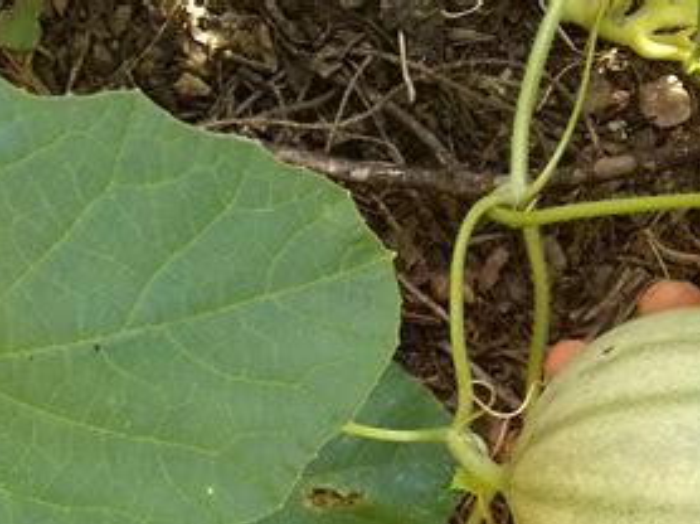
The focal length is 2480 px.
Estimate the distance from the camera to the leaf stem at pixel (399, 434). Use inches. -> around 21.2 in
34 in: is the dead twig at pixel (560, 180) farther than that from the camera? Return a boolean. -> false
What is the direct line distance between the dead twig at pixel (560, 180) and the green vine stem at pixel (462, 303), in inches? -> around 3.3 in
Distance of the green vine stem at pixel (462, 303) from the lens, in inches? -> around 22.3 in
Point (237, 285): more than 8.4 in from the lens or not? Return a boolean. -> true
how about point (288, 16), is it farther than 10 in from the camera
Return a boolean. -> true
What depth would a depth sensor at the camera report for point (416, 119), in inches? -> around 25.9 in
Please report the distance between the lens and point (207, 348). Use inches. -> around 18.9 in
